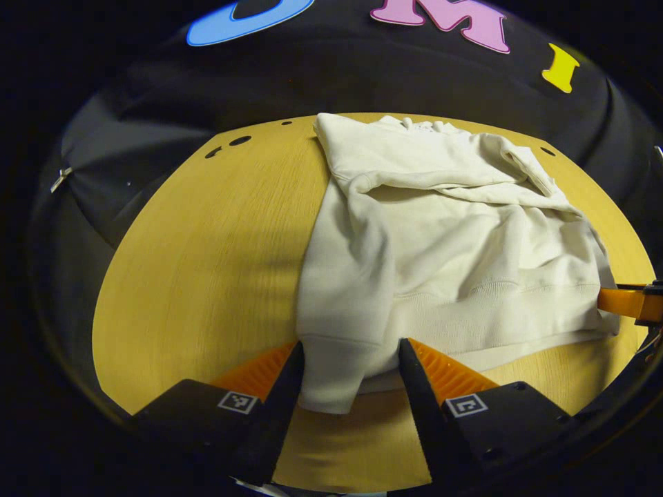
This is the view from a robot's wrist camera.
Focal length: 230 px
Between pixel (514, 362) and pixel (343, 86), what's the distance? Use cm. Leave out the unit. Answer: 62.1
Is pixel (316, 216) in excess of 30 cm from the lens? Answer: nope
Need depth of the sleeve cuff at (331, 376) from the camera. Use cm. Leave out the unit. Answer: 11.2
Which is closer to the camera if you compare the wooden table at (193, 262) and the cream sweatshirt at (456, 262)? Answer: cream sweatshirt
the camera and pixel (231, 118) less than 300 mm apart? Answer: nope
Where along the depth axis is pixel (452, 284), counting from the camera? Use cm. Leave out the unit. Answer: 15.2
